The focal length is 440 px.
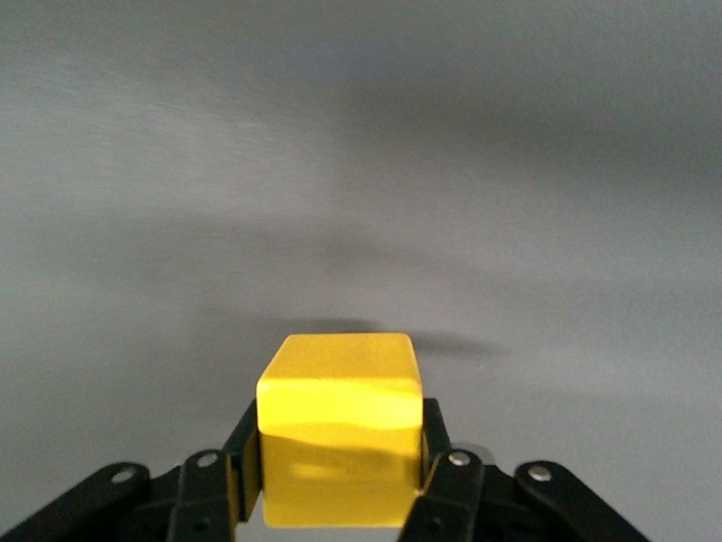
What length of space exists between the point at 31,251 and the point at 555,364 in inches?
10.04

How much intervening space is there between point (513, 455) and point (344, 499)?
0.126 meters

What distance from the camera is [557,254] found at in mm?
203

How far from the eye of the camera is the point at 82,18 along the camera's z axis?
185 millimetres

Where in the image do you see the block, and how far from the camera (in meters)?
[339,425], 0.125 meters

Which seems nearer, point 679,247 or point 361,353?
point 361,353

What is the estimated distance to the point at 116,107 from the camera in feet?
0.627

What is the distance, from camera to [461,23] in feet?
0.609

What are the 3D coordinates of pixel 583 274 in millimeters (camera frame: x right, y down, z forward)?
(103, 1, 204)

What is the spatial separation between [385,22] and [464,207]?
87 millimetres

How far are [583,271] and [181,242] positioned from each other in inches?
7.41

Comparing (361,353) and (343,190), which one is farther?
(343,190)

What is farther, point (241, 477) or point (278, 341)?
point (278, 341)

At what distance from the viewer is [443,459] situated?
0.115 metres

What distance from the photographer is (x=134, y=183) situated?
0.197 metres

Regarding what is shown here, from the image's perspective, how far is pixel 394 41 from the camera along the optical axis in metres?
0.187

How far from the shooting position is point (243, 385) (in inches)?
8.40

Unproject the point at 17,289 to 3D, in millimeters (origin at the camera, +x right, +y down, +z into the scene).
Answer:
(-164, 8, 205)
